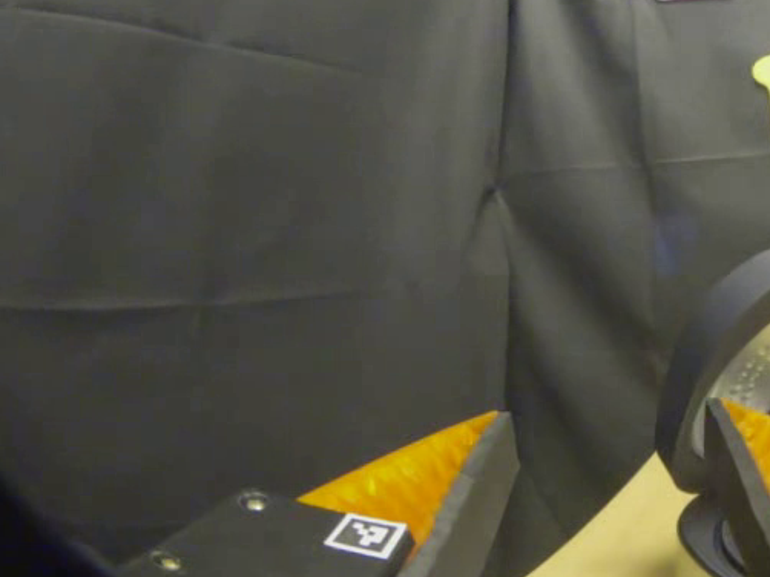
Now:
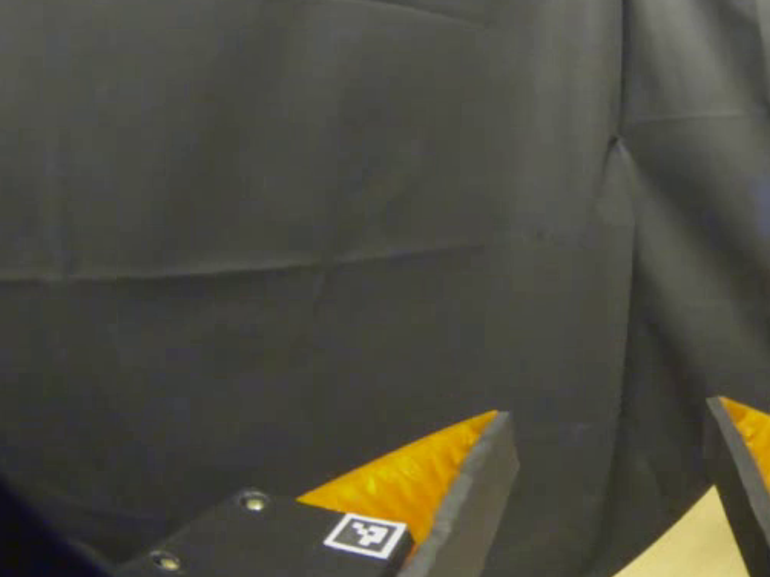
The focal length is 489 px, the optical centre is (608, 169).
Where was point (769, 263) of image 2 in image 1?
[642, 312]
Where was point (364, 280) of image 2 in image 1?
[240, 324]
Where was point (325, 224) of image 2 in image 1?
[203, 270]
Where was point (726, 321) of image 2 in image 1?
[603, 368]
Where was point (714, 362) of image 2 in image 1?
[592, 407]
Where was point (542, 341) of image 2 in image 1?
[417, 387]
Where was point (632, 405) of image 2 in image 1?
[519, 449]
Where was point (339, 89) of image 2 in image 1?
[218, 138]
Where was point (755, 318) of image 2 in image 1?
[631, 366]
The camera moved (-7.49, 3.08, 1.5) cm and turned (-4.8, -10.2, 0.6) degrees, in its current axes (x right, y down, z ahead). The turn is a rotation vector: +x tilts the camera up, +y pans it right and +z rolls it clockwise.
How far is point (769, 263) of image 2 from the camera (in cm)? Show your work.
Same point in image 1: (642, 312)
Lens distortion: too large to triangulate
Depth by eye ≈ 84.9 cm
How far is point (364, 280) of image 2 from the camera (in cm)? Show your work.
Same point in image 1: (240, 324)
Lens distortion: too large to triangulate
Depth by eye ≈ 57.4 cm
